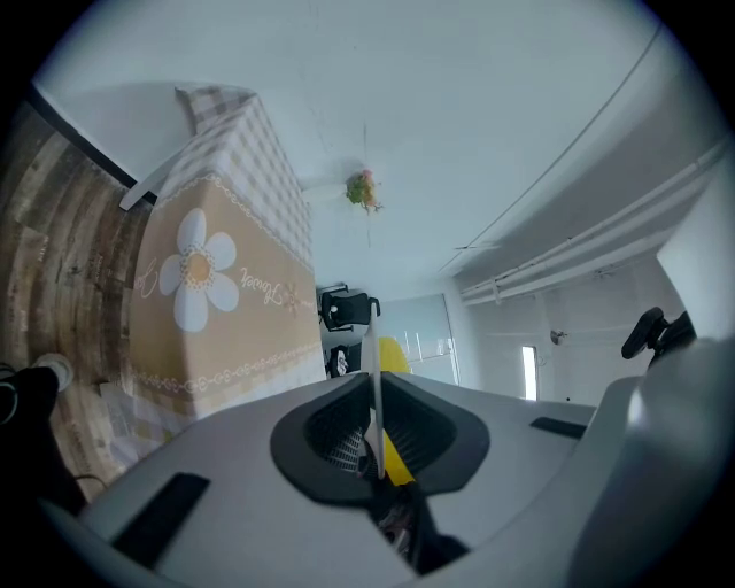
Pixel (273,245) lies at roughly 0.4 metres from the camera.
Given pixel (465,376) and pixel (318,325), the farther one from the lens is pixel (465,376).
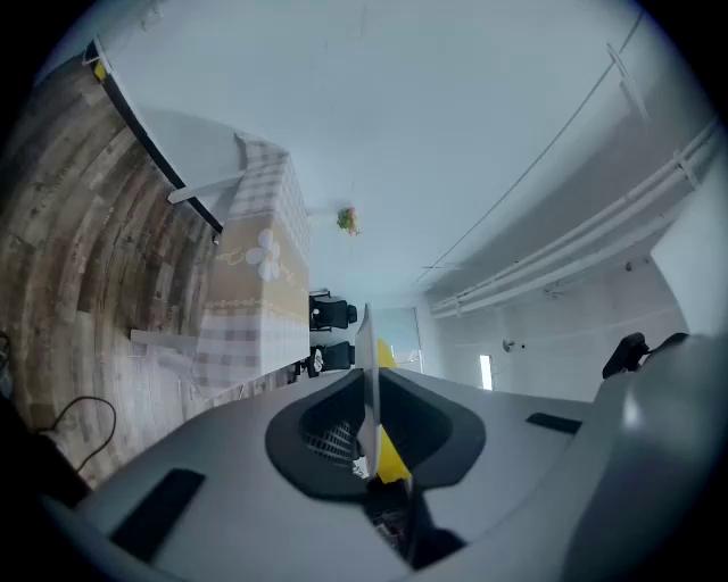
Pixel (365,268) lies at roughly 2.1 metres from the camera.
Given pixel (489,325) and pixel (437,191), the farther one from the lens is pixel (489,325).
